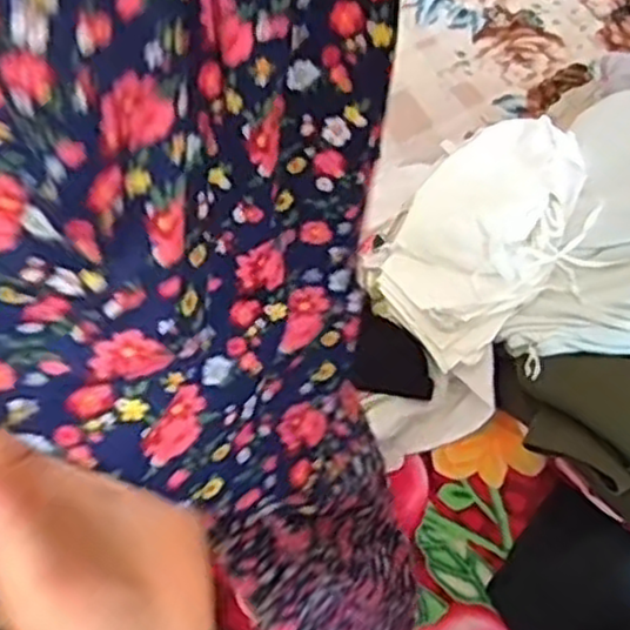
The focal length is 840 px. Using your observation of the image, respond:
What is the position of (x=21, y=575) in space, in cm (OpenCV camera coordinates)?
(-8.7, 7.8, 26.2)

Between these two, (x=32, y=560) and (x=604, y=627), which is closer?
(x=32, y=560)

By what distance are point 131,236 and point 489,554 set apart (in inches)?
32.74

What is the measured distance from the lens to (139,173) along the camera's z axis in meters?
0.238

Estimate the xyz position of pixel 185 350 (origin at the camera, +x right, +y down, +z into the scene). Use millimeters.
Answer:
(-42, 12, 280)

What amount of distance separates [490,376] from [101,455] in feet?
2.813

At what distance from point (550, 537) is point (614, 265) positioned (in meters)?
0.337

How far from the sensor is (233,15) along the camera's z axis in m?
0.244

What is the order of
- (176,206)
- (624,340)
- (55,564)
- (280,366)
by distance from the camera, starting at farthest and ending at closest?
1. (624,340)
2. (280,366)
3. (55,564)
4. (176,206)

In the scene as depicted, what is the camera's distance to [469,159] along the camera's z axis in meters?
1.135

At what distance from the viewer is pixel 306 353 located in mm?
347

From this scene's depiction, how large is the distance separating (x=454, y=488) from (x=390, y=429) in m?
0.107

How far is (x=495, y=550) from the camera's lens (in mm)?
982

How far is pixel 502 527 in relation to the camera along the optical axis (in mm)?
997

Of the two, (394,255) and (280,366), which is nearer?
(280,366)

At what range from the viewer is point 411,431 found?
3.507 ft

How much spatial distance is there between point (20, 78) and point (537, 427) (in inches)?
33.55

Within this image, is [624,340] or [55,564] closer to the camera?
[55,564]

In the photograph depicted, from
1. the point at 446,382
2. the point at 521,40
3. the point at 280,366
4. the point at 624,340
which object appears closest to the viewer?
the point at 280,366

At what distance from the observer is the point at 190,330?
0.277 metres

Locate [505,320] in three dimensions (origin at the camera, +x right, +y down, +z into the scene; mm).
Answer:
(242, 6, 1053)

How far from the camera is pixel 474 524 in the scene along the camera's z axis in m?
1.000

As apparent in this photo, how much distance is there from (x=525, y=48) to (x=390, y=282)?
2.380 feet
